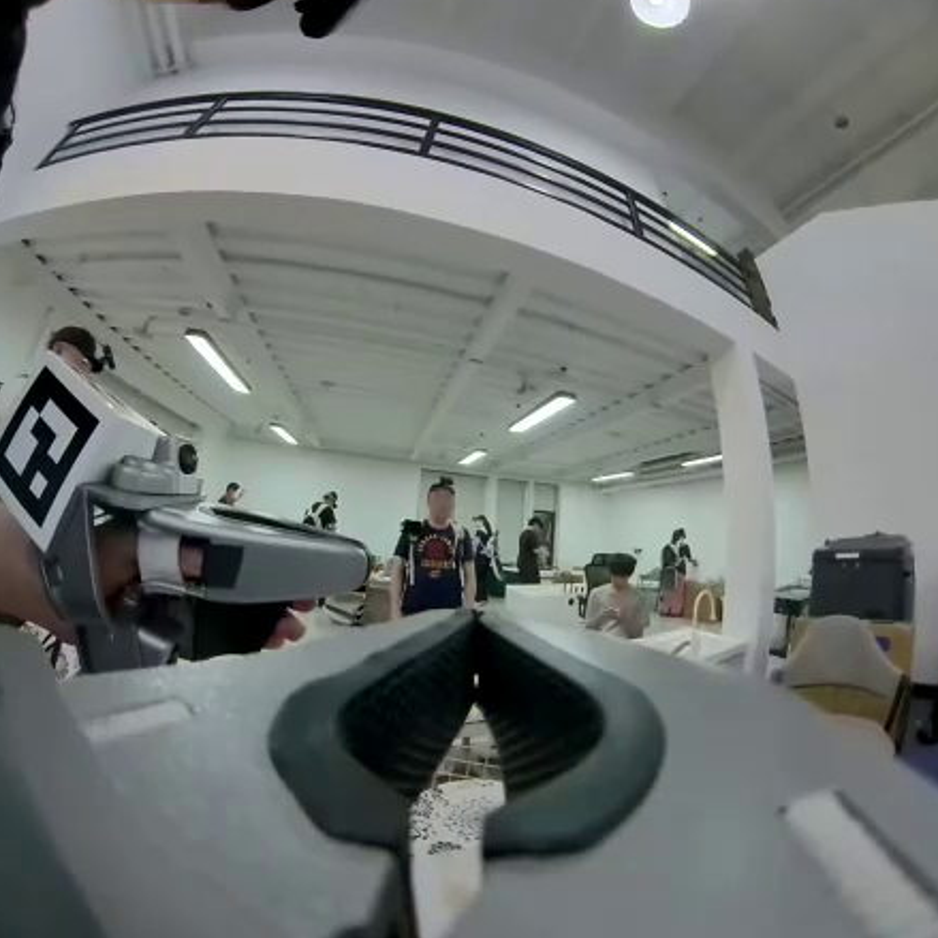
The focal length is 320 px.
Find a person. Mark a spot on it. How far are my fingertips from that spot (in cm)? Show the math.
Where the fingertips would meet: pixel (458, 603), depth ≈ 10.7 cm
Person: pixel (436, 539), depth ≈ 204.4 cm
Forward = object depth - fingertip depth = 204.4 - 10.7 = 193.7 cm
Right of the fingertips ≈ -26.4 cm
Down from the fingertips ≈ 51.8 cm
Straight-line distance = √(forward² + right² + down²) = √(193.7² + (-26.4)² + 51.8²) = 202.2 cm
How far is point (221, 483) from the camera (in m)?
4.602
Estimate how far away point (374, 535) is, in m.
5.307
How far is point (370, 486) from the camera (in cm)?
537.4
